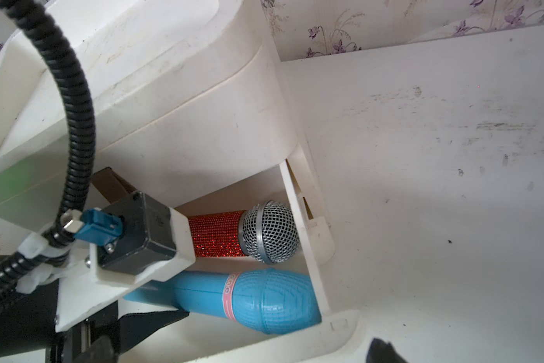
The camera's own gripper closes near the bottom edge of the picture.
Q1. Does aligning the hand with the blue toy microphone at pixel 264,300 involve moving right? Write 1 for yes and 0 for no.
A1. 1

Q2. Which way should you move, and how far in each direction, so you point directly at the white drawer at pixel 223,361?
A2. Left by 0.8 cm, down by 6.4 cm

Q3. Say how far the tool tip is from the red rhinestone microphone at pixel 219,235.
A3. About 14.6 cm

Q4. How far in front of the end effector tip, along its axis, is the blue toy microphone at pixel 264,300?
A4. About 8.1 cm

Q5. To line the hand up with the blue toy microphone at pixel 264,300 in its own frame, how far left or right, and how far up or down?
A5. Right by 2.0 cm, down by 5.8 cm

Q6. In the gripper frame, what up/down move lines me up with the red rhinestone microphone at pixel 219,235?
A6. Down by 4.2 cm

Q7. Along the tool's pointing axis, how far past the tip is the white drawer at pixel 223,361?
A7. About 4.1 cm

